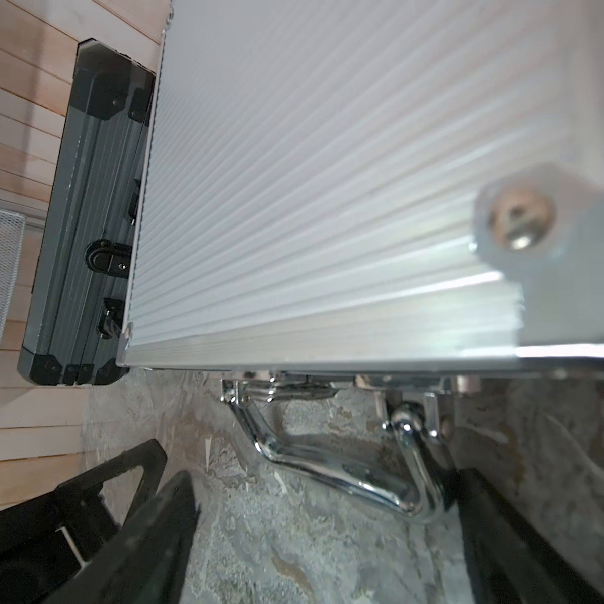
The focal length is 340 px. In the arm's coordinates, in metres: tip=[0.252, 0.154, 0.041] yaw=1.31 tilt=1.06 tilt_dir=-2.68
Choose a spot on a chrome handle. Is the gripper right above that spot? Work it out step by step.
Chrome handle: pixel (414, 498)
Where the gripper would land: (397, 474)
Gap right in the image: about 0.008 m
Gap up in the image: about -0.005 m
Image right, in the arm's axes = (cos(yaw), sin(yaw)) = (cos(1.31), sin(1.31)) = (0.258, 0.966)
Image up, in the arm's axes = (-sin(yaw), cos(yaw)) = (-0.966, 0.258)
Move = gap right * image right + gap up * image up = 0.008 * (0.258, 0.966) + (-0.005) * (-0.966, 0.258) = (0.007, 0.006) m
Target = tip + move = (0.252, 0.154) + (0.007, 0.006) = (0.259, 0.160) m
Length of the move = sqrt(0.007^2 + 0.006^2) = 0.009 m
Lined up (within 0.02 m)? 0.009 < 0.02, so yes
